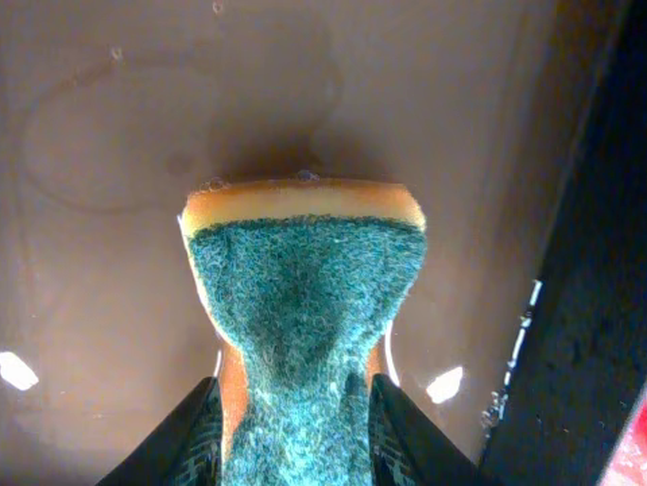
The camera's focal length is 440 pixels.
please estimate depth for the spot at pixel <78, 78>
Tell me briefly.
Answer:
9.9 cm.
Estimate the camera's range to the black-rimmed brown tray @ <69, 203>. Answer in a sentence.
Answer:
The camera is 11.0 cm from the black-rimmed brown tray @ <69, 203>.
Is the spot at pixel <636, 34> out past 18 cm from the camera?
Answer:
No
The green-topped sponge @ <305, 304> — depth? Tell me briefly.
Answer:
Depth: 9.5 cm.
